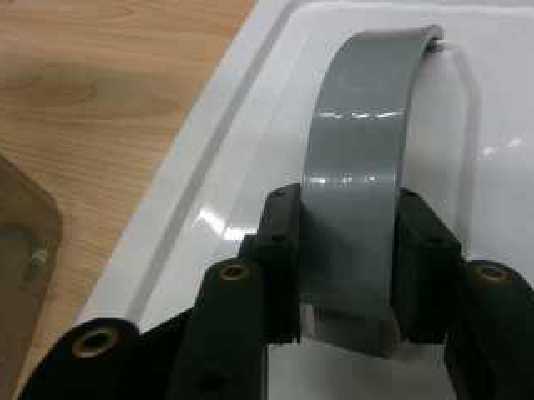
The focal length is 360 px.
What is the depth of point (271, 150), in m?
0.152
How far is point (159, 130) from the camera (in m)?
0.167
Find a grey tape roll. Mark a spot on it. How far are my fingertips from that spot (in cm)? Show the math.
Where the fingertips would meet: at (333, 220), depth ~ 11.2 cm
Grey tape roll: at (361, 115), depth ~ 9.2 cm
Forward = object depth - fingertip depth = 9.2 - 11.2 = -2.0 cm
Right of the fingertips ~ 0.6 cm
Down from the fingertips ~ -2.8 cm
Total distance = sqrt(forward**2 + right**2 + down**2) = sqrt((-2.0)**2 + 0.6**2 + (-2.8)**2) = 3.5 cm
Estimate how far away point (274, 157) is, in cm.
15.1
